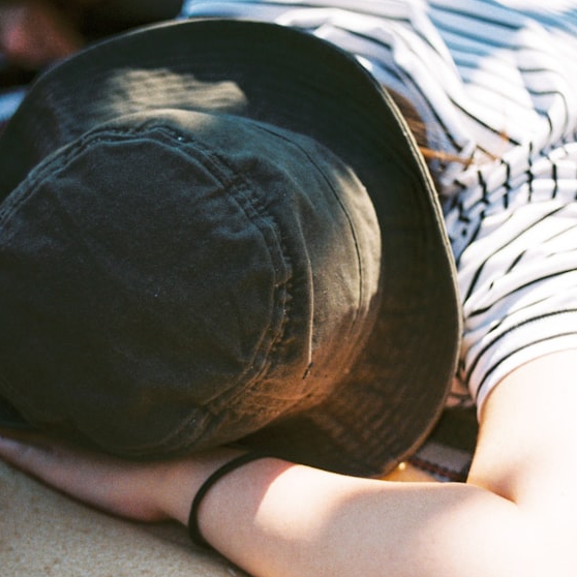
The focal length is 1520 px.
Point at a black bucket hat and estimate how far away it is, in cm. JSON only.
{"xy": [210, 255], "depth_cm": 75.9}
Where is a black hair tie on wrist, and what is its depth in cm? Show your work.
Position in the image: (207, 487)
Opposite edges: (189, 538), (247, 452)
Apparent span = √((247 − 189)² + (538 − 452)²) = 104 px
Actual span ≈ 5.9 cm
Distance = focal length × actual span / apparent span = 1520 × 5.9 / 104 = 86.2 cm
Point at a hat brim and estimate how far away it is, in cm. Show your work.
Position in the image: (333, 122)
Opposite edges: (97, 43), (449, 383)
Apparent span = √((449 − 97)² + (383 − 43)²) = 489 px
Actual span ≈ 28.0 cm
Distance = focal length × actual span / apparent span = 1520 × 28.0 / 489 = 87.0 cm
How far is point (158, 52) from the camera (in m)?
0.92
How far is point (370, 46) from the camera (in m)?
0.93
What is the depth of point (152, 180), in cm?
76.5
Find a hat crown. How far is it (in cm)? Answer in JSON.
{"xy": [175, 279], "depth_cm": 76.2}
